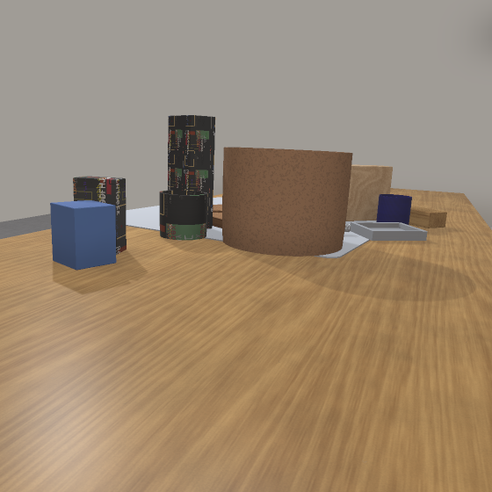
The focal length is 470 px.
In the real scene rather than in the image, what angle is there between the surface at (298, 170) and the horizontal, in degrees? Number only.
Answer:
90
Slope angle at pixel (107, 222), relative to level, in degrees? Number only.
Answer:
90
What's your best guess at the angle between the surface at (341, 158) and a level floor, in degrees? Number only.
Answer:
90
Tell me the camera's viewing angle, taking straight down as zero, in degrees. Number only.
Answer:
78
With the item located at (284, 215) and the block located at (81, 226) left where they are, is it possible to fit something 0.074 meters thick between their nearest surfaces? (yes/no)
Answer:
Yes.
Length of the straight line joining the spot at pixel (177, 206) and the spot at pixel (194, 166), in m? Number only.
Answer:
0.090
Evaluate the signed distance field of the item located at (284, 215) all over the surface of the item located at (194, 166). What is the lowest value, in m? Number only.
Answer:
0.044
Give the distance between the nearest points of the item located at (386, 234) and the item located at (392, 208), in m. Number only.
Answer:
0.029
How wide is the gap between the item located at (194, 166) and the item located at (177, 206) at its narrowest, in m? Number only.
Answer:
0.006
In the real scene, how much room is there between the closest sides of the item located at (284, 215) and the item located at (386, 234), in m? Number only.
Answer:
0.056
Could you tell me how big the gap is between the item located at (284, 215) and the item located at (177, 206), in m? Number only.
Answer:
0.021
